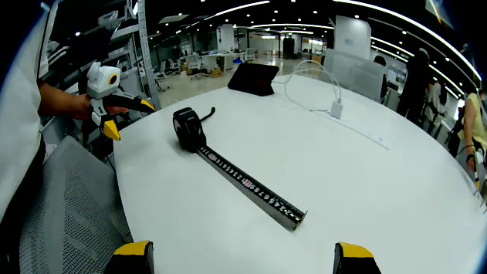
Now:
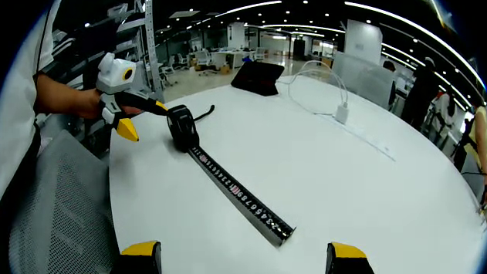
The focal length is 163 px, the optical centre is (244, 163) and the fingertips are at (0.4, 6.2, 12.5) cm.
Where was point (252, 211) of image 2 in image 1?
[266, 201]
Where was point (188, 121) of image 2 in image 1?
[196, 122]
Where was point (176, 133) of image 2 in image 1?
[183, 135]
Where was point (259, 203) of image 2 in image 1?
[271, 193]
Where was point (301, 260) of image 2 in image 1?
[314, 242]
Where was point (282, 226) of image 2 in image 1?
[294, 212]
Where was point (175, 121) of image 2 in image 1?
[183, 123]
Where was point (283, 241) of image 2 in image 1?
[297, 225]
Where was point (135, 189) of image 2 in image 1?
[145, 190]
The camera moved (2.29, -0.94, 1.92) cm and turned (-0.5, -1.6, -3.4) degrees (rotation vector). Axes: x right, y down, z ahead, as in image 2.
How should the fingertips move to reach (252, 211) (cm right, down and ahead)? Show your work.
In image 1: (266, 201)
Lens distortion: small
With the camera's turn undone = (266, 201) rotated by (0.5, 1.6, 3.4) degrees = (268, 201)
Disparity in x = 268 − 252 = 16 px
Pixels from centre = 268 − 244 = 24 px
Depth = (focal length × move right − pixels from centre × move ahead) / disparity = (163 × 2.29 − 24 × 1.92) / 16 = (373.27 − 46.08) / 16 = 327.19 / 16 = 20.4 cm
Right of the camera ≈ 1.1 cm
Down from the camera ≈ 6.2 cm
From the fingertips = (right, down, depth) − fingertips = (1.1, 6.2, 20.4) − (0.4, 6.2, 12.5) = (0.7, 0.0, 7.9) cm
If I closed now, would that point be between the fingertips? no
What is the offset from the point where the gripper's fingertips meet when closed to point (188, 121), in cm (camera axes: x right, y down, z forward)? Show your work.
In image 1: (196, 122)
Lens distortion: too large to triangulate
Depth ≈ 29.5 cm
Right of the camera ≈ -10.8 cm
Down from the camera ≈ -8.1 cm
From the fingertips = (right, down, depth) − fingertips = (-10.8, -8.1, 29.5) − (0.4, 6.2, 12.5) = (-11.2, -14.3, 17.0) cm
If I closed now, would that point be between the fingertips? no
